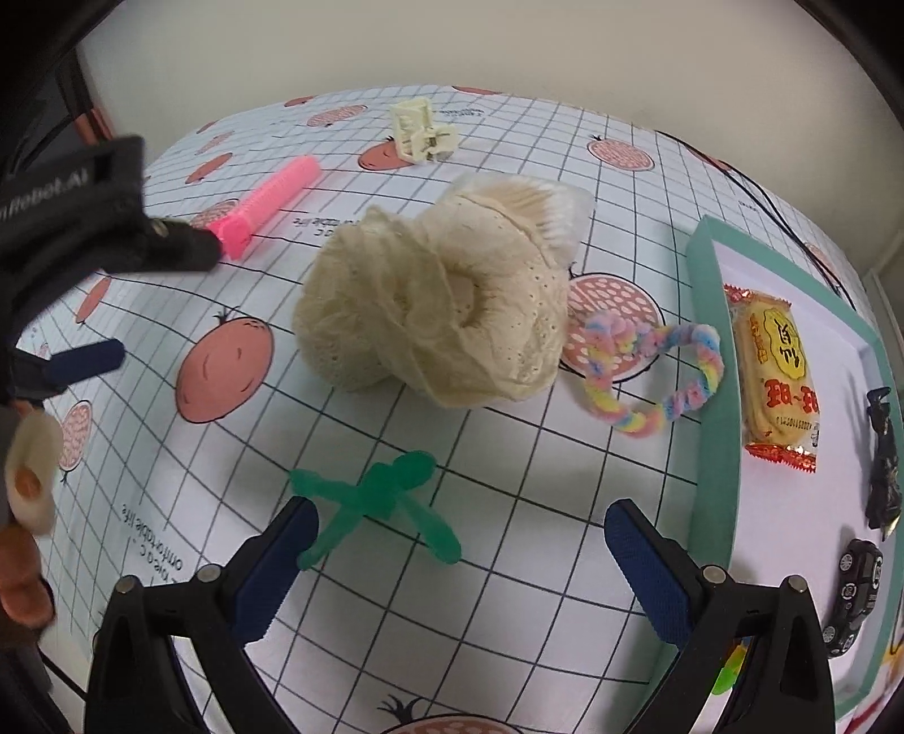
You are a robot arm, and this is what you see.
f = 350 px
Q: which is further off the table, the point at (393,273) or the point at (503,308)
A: the point at (393,273)
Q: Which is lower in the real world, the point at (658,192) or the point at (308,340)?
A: the point at (658,192)
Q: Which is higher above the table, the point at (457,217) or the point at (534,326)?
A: the point at (457,217)
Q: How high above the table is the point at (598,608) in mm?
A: 0 mm
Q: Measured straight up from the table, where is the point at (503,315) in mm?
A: 20 mm
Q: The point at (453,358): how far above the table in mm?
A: 33 mm
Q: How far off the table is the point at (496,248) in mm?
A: 40 mm
